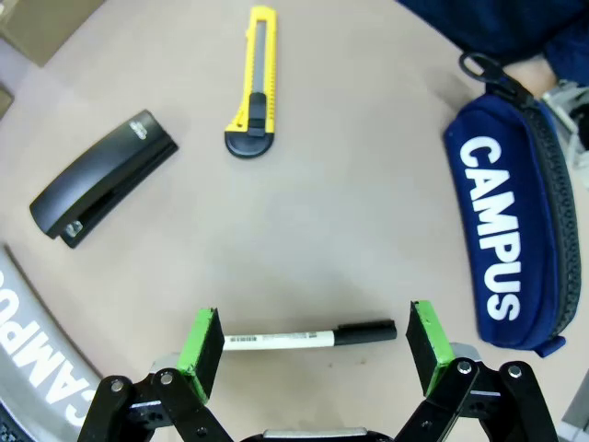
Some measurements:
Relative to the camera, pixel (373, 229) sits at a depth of 257 millimetres.
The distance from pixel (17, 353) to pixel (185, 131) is 251 millimetres.
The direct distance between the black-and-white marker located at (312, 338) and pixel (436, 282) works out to 113 millimetres.
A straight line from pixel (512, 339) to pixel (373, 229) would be 148 millimetres long.
